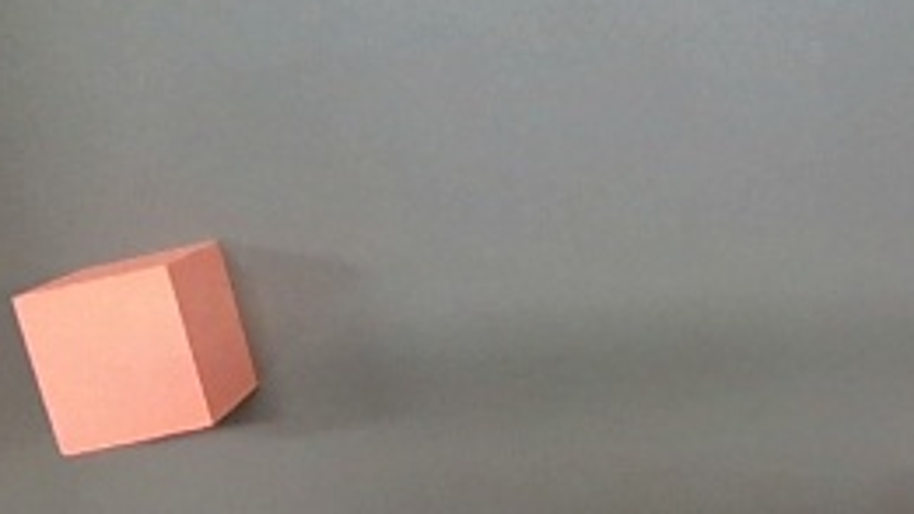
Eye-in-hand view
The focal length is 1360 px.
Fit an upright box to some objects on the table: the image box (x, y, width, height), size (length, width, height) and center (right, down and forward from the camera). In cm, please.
- orange cube: [14, 241, 245, 214]; [6.5, 6.5, 6.6]; [-11.6, 3.2, 54.7] cm

